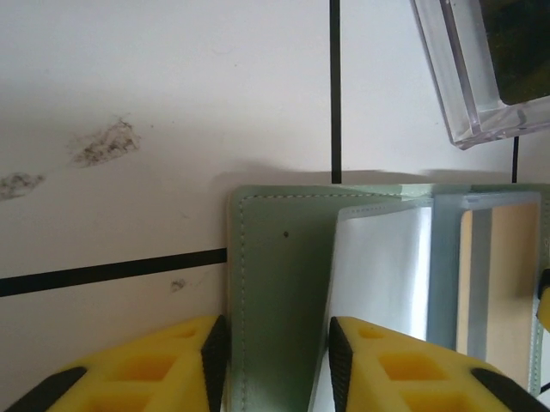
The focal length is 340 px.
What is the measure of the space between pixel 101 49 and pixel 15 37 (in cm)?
1.6

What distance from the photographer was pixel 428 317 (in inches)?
4.90

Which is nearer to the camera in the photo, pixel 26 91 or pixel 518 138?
pixel 26 91

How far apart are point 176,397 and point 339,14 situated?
10.8cm

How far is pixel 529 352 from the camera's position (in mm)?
154

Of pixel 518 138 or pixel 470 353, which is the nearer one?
pixel 470 353

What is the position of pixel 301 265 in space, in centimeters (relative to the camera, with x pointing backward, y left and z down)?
(-10.0, -0.8, 1.7)

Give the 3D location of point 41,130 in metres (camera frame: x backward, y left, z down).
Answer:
(-0.072, 0.049, -0.016)

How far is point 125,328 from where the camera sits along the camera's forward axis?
83 mm

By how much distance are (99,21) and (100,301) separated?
6.4 cm

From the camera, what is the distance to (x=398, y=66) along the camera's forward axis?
115 millimetres

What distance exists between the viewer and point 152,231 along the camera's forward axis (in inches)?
3.30

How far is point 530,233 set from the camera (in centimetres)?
14.3

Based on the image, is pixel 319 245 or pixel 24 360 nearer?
pixel 24 360

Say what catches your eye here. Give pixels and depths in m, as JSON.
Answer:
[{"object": "grey-green bifold card holder", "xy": [279, 282], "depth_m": 0.098}]

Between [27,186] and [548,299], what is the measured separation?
175 millimetres

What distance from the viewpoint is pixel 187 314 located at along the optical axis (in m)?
0.090

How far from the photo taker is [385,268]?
111mm
